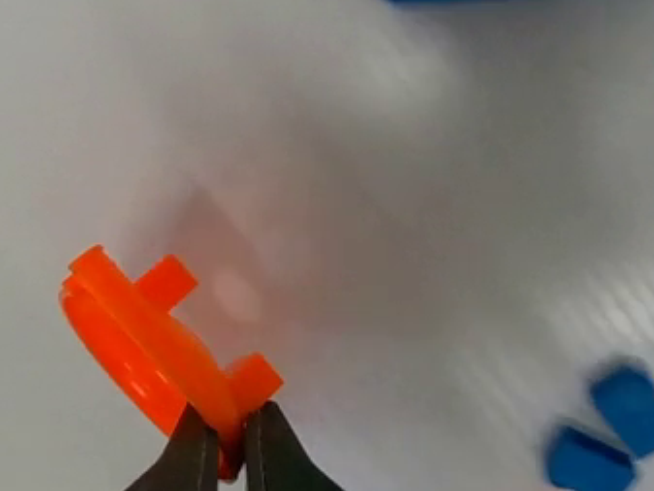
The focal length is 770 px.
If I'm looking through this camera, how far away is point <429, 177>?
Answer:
14.9 centimetres, roughly.
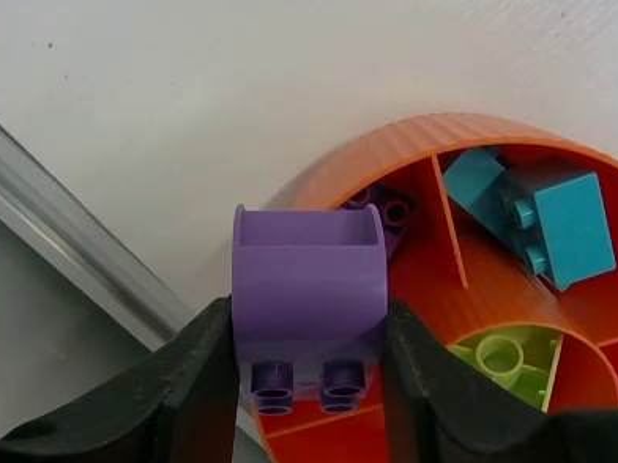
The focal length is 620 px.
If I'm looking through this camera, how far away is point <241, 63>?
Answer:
25.0 centimetres, roughly.
